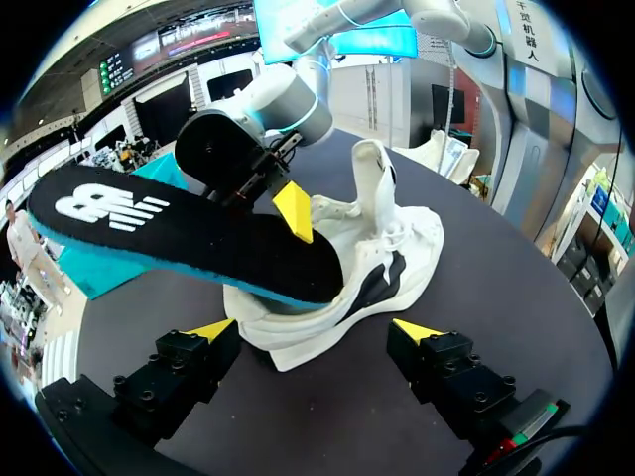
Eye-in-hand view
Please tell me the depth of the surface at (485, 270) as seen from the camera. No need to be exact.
Around 241 mm

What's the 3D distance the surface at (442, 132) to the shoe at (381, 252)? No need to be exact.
Around 1600 mm

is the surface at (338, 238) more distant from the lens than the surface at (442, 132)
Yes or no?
No

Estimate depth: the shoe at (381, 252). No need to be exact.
Around 177 mm

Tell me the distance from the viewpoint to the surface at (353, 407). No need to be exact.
Around 154 mm

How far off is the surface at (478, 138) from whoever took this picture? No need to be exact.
Around 1565 mm

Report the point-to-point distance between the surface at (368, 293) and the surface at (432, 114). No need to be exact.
Around 1996 mm

